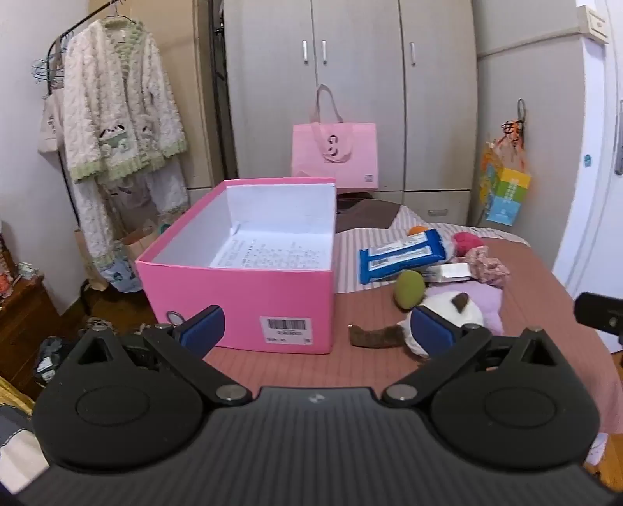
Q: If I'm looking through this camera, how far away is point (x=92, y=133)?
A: about 64.5 centimeters
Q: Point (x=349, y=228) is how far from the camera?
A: about 58.7 centimeters
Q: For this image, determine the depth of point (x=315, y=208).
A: about 48.4 centimeters
